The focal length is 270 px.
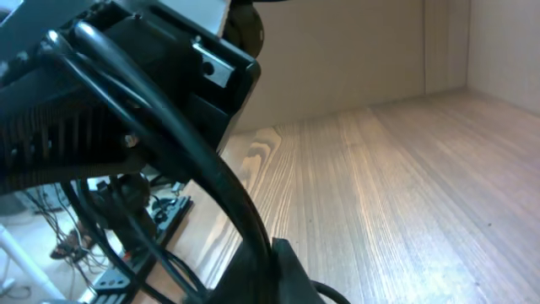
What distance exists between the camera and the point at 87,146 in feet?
0.33

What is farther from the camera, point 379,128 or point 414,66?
point 414,66

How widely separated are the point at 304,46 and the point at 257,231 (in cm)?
79.8

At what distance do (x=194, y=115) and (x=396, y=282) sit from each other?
318mm

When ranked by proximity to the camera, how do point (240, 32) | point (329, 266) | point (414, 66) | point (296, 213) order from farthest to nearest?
point (414, 66) → point (296, 213) → point (329, 266) → point (240, 32)

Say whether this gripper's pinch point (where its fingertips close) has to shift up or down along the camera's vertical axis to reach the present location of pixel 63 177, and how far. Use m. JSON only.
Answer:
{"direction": "up", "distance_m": 0.026}

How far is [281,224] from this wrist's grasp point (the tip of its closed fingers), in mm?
388

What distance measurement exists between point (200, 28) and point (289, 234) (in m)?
0.38

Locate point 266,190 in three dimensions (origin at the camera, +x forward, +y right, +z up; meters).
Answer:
(0.586, -0.002, -0.083)

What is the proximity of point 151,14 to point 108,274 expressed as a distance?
0.45m

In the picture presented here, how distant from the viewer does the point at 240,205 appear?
79 mm

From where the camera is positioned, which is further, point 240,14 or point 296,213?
point 296,213

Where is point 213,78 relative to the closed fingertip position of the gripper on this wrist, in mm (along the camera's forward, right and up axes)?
(22, -23, 66)

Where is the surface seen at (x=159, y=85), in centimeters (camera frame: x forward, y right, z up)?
(10.2, -4.0, 2.5)

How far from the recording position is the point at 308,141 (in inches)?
29.55

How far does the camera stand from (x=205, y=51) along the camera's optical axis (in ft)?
0.37

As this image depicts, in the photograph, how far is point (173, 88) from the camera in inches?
4.38

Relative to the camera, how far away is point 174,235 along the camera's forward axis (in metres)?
0.54

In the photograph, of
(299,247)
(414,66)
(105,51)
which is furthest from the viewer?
(414,66)

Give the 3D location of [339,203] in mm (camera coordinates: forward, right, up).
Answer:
(479, 127, -91)

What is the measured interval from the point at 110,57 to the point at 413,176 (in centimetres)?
51.5

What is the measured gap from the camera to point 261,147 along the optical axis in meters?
0.81

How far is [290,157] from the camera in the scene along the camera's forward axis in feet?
2.27

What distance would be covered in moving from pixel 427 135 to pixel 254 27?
1.787ft

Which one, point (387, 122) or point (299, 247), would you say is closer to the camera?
point (299, 247)

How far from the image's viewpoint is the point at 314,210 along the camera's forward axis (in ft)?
1.57

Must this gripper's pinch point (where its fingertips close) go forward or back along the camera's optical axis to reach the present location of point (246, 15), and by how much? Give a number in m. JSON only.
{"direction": "forward", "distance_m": 0.092}
